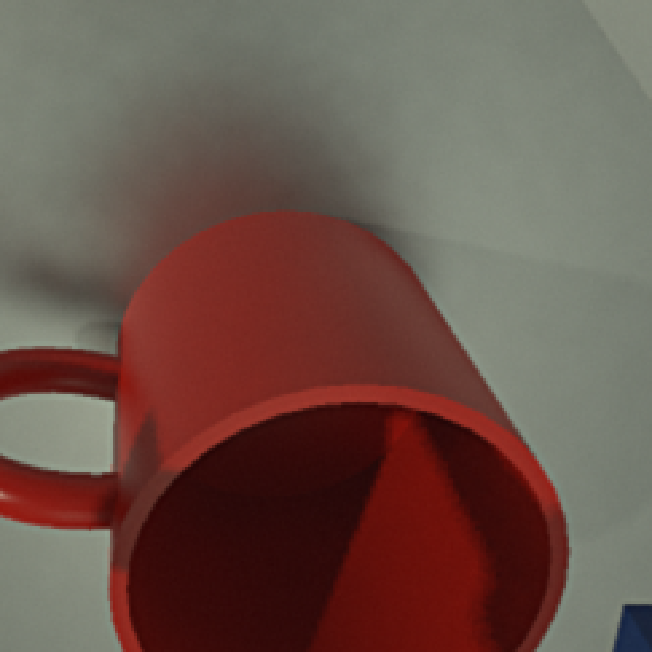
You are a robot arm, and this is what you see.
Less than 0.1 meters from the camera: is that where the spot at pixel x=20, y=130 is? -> no
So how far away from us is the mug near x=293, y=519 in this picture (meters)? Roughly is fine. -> 0.24 meters
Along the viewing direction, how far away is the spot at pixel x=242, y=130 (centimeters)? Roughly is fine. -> 21 centimeters
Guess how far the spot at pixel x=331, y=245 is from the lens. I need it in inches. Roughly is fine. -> 8 inches
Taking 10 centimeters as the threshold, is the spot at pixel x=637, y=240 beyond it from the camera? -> yes
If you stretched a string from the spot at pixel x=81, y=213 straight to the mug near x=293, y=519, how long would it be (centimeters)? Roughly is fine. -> 9 centimeters
